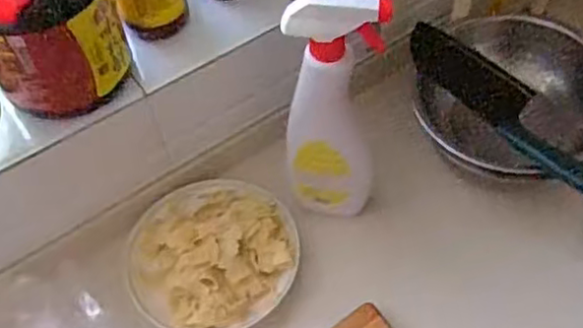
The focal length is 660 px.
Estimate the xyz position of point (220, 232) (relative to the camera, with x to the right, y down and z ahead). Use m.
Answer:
(-0.073, 0.071, 0.686)

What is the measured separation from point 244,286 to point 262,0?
312 mm

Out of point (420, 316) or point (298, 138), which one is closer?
point (298, 138)

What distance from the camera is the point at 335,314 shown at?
74.4 cm

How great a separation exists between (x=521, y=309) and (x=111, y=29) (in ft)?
1.919

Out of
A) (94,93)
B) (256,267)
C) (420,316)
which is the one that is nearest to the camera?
(94,93)

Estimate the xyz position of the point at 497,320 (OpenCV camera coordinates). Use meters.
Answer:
(0.258, 0.196, 0.813)

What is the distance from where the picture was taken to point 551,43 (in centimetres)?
75.5

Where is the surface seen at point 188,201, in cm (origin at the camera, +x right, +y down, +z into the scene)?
(-11.4, 4.2, 74.7)

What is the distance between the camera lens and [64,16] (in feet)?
1.803

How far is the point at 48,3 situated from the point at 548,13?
0.718 meters

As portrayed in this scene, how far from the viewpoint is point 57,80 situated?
589mm

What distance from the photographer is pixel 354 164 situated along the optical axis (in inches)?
26.65

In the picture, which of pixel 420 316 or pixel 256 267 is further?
pixel 420 316

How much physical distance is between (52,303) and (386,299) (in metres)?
0.363

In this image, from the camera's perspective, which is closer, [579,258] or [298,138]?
[298,138]

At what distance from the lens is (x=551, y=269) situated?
2.673 feet

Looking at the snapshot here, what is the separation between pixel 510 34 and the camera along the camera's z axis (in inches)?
30.09

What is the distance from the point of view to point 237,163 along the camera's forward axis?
76.2 centimetres

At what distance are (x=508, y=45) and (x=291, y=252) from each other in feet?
1.154

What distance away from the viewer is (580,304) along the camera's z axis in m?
0.810

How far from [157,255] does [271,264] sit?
125 mm

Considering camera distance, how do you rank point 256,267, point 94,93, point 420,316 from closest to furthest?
point 94,93
point 256,267
point 420,316
